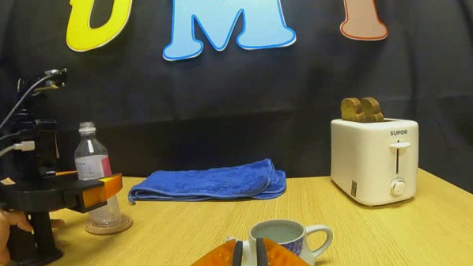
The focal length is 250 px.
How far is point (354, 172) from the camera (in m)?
0.423
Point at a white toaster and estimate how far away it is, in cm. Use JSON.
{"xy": [374, 160], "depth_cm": 38.0}
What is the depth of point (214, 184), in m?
0.535
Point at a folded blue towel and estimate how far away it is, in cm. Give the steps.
Pixel: (210, 184)
Endpoints: (137, 183), (286, 178)
Apparent size = √((286 - 137)² + (183 - 178)²) = 149 px
Physical size ≈ 34.6 cm
Depth = focal length · physical size / apparent size = 250 · 34.6 / 149 = 58.1 cm
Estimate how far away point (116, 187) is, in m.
0.336
